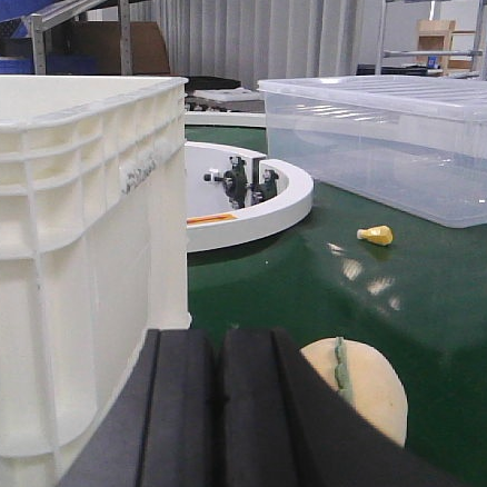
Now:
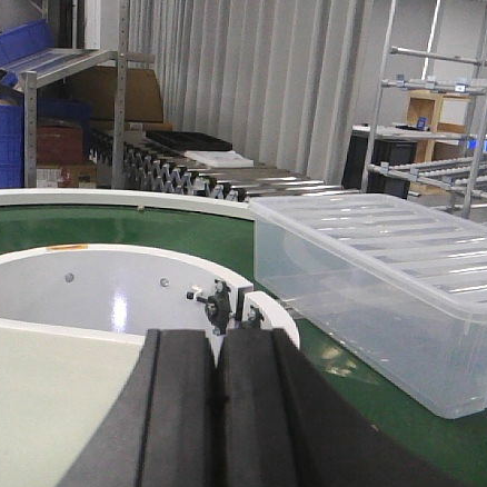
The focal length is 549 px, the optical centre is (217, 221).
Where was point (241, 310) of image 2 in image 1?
[257, 177]
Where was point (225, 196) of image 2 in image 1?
hidden
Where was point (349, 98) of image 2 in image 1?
[354, 18]
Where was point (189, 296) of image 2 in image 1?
[206, 178]
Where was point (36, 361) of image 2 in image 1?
[70, 107]
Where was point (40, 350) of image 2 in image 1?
[73, 96]
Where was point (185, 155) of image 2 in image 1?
[193, 94]
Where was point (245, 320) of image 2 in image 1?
[261, 183]
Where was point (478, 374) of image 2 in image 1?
[484, 182]
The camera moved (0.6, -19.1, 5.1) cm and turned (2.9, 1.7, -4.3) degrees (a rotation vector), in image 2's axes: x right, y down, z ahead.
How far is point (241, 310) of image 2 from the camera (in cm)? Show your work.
Match in image 1: (257, 177)
Lens distortion: small
With the camera's turn undone = (257, 177) rotated by (-2.9, -1.7, 4.3) degrees = (243, 207)
Parallax in y = 207 − 310 = -103 px
Pixels from centre = 207 − 221 = -14 px
Depth = (focal length × move down − pixels from centre × move ahead) ÷ parallax = (549 × (-19.1) − (-14) × 5.1) ÷ (-103) = (-10485.9 − (-71.4)) ÷ (-103) = -10414.5 ÷ (-103) = 101.1 cm
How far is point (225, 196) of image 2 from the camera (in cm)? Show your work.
Match in image 1: hidden, so can't triangulate
Estimated depth ≈ 232.9 cm
